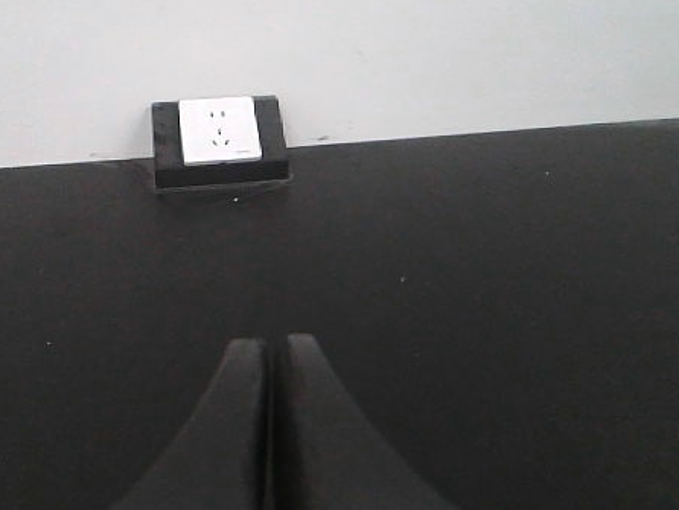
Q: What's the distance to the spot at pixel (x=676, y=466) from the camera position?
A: 19.2 inches
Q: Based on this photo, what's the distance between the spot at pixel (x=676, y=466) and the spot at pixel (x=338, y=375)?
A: 8.5 inches
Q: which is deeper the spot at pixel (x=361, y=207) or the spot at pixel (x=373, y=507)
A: the spot at pixel (x=361, y=207)
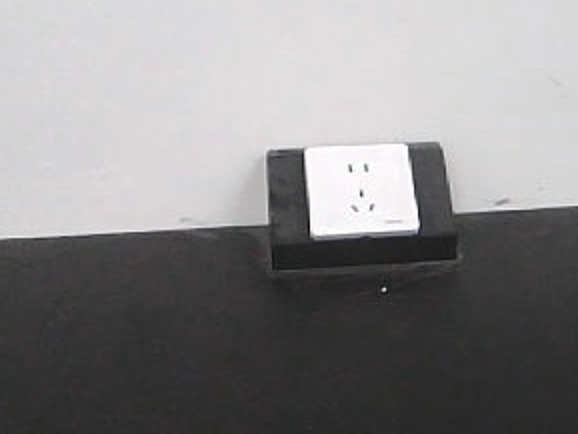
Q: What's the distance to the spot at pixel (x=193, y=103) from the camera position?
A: 31.8 inches
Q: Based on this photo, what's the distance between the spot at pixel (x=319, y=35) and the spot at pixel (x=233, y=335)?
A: 10.1 inches
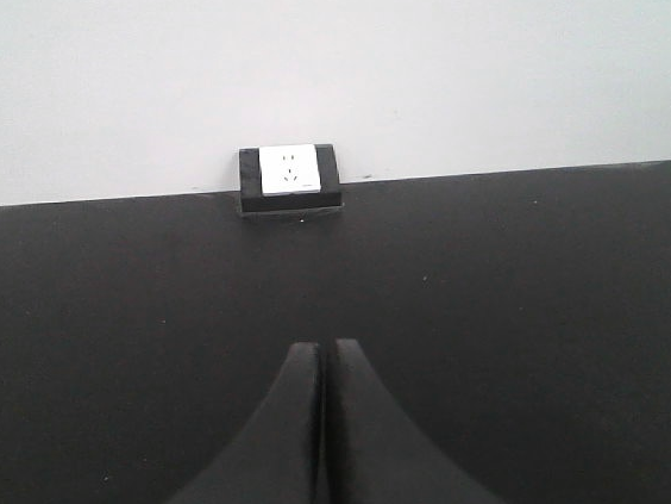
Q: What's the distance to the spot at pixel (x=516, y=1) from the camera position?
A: 33.4 inches
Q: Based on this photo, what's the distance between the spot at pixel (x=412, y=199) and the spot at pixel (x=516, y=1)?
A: 12.6 inches
